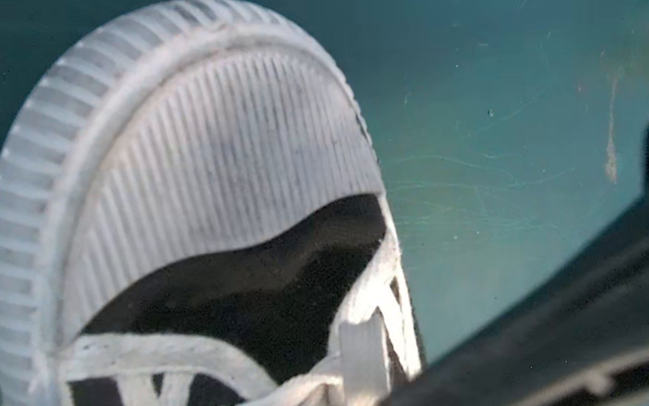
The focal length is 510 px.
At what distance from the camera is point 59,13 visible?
120mm

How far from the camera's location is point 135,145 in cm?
9.0

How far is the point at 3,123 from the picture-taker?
11.5 centimetres

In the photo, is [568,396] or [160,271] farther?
[160,271]

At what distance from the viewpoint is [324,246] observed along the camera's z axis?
0.369 ft

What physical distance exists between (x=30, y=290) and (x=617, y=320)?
0.089 metres

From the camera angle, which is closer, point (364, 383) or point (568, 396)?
point (568, 396)

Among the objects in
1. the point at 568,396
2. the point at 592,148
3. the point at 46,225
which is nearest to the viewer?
the point at 568,396

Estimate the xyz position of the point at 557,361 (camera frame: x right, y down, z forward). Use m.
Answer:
(0.031, 0.020, 0.064)

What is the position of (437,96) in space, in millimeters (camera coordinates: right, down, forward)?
(43, -36, 186)

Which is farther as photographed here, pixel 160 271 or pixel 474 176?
pixel 474 176

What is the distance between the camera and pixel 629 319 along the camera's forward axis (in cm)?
6.3

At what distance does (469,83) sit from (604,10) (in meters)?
0.112

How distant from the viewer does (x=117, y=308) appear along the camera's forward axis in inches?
3.55

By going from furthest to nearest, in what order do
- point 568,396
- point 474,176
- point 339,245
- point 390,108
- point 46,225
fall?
point 474,176, point 390,108, point 339,245, point 46,225, point 568,396

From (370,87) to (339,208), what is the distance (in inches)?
2.61

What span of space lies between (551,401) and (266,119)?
0.070 meters

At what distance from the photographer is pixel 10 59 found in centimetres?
11.5

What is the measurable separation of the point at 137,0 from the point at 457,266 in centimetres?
13.9

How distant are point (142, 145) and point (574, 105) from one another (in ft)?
0.708

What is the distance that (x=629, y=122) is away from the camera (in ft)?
0.888

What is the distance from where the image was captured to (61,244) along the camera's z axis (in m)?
0.086

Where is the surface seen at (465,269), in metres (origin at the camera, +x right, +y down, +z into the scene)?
(0.058, 0.026, 0.200)
